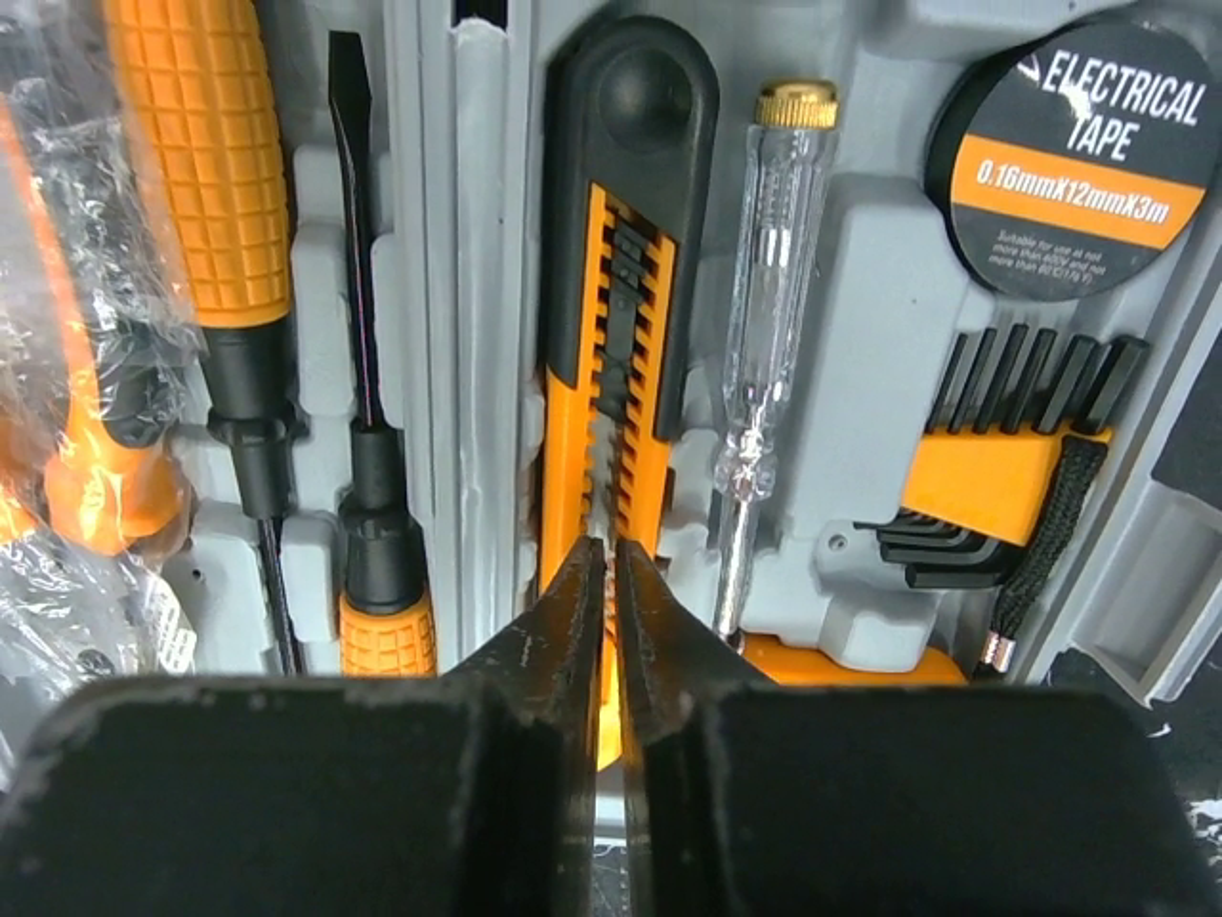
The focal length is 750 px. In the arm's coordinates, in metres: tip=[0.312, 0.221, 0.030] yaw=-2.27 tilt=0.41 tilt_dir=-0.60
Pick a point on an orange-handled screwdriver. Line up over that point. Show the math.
Orange-handled screwdriver: pixel (188, 56)
Where the gripper would land: (612, 535)
Offset right in the picture ≈ -0.062 m
Offset up in the picture ≈ 0.091 m
Picture right, in the arm's axes = (cos(yaw), sin(yaw)) = (cos(-2.27), sin(-2.27)) = (-0.644, -0.765)
Picture up, in the arm's axes = (-sin(yaw), cos(yaw)) = (0.765, -0.644)
Move = offset right · picture right + offset up · picture up = -0.062 · (-0.644, -0.765) + 0.091 · (0.765, -0.644) = (0.110, -0.011) m
Target = tip + move = (0.312, 0.221) + (0.110, -0.011) = (0.422, 0.210) m
Distance to move = √(0.110² + (-0.011)²) = 0.111 m
Lined up before the move (within 0.02 m)? 0.111 ≥ 0.02, so no
